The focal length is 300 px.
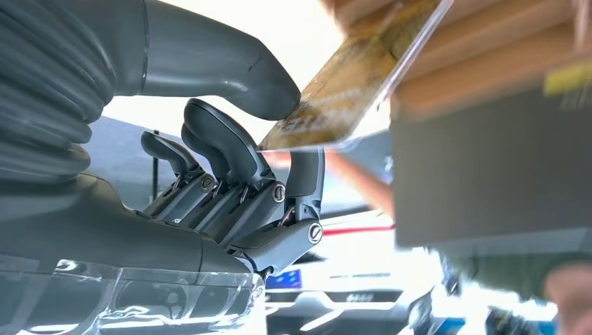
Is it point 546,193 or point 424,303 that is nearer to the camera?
point 546,193

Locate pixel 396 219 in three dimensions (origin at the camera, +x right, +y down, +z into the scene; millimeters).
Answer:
(92, 44, 274)

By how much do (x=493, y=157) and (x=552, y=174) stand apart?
0.038 metres

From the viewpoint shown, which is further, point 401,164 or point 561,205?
point 401,164

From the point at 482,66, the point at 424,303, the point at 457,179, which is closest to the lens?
the point at 482,66

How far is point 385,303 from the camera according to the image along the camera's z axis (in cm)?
445.2

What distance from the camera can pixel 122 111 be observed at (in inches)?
16.90

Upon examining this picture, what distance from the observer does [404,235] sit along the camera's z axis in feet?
0.853

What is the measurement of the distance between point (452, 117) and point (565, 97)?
0.077m

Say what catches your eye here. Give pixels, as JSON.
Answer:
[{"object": "gold card", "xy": [350, 77]}]

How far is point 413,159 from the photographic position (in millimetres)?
284

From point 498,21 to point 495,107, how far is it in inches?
4.50

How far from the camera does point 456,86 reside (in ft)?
0.615

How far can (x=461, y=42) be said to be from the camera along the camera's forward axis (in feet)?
0.542

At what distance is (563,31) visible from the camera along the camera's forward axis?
16.0 cm

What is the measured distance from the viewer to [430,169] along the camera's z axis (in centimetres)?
26.8

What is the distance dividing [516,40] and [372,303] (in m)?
4.902

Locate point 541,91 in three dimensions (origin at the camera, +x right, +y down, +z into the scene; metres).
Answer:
(0.191, -0.062, 0.231)
